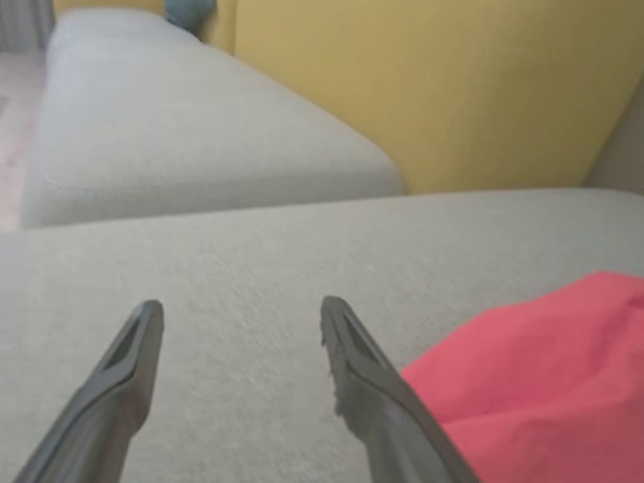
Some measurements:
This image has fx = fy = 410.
Between point [189, 174] and point [424, 463], which is nearer the lens? point [424, 463]
Give me the depth of point [259, 479]. Use centimetres. No need to be exact. Leave out the unit. 16
How far is point [611, 444] to point [448, 77] (centimetres)? No need to be exact. Leave out the unit. 59
I'd like the distance from the camera to point [537, 223]. Use centimetres. No need to be exact. Leave out the unit. 45
Let me know the depth of point [102, 329]. Use centimetres. No need to be exact. Leave out the unit. 21
Could you estimate how far point [448, 77] is from the camera (centimetres)? No need to be exact. Leave out the unit. 66
I'd like the distance from the camera to point [611, 444]. Use centimetres. No need to be exact. Leave out the unit. 17
